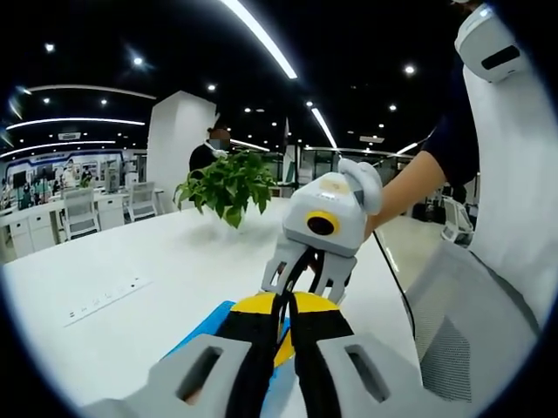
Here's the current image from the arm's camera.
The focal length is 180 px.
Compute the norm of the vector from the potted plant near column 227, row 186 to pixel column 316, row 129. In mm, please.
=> 5183 mm.
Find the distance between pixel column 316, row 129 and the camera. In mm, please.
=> 5061 mm.
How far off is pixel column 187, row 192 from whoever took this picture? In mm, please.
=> 597 mm.
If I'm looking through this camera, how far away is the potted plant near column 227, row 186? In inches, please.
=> 22.6 in.
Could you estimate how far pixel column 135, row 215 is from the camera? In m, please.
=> 2.024 m.
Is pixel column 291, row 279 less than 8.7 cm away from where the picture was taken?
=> Nope.
